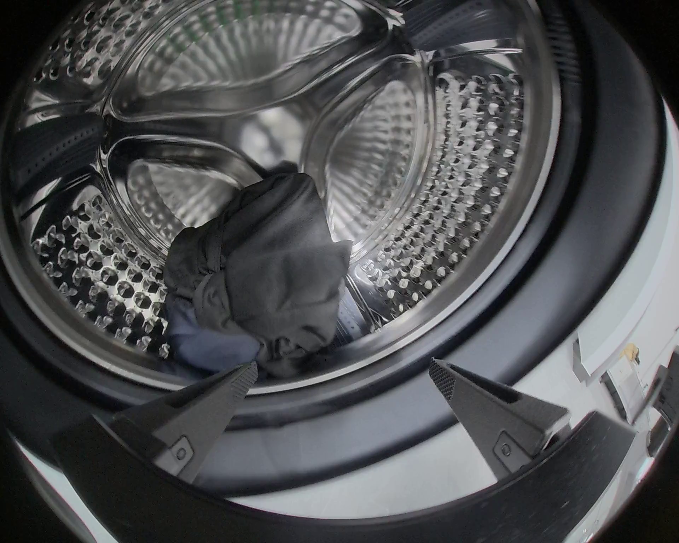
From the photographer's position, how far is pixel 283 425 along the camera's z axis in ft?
0.339

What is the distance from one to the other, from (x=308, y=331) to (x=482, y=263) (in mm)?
146

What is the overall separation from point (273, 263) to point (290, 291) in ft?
0.086

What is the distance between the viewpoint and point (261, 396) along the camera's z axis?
0.111 metres

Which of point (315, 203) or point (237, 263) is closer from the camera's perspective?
point (237, 263)

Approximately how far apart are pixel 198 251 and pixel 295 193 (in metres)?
0.110

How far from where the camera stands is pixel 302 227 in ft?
0.543

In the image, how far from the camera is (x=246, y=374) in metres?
0.084

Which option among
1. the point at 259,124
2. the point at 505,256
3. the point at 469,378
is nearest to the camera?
the point at 469,378

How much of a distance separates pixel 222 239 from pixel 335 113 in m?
0.195

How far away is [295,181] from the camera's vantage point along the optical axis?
0.175 m

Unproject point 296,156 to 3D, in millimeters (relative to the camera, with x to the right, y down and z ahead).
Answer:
(-51, -136, 194)

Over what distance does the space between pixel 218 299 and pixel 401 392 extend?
0.150 m

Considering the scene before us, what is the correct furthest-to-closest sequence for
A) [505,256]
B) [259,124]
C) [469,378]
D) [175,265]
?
[259,124]
[175,265]
[505,256]
[469,378]

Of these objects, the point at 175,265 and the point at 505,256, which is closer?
the point at 505,256

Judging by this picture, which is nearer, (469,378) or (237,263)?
(469,378)

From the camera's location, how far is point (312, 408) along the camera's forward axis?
0.117 meters

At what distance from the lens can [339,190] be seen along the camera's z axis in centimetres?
25.8

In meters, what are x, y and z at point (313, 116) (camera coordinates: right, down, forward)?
(-0.030, -0.180, 0.174)

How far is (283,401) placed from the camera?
0.115m

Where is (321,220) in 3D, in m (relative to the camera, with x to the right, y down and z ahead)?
(-0.018, -0.050, 0.179)

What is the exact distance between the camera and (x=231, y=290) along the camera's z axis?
0.115m

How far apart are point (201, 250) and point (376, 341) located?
184mm
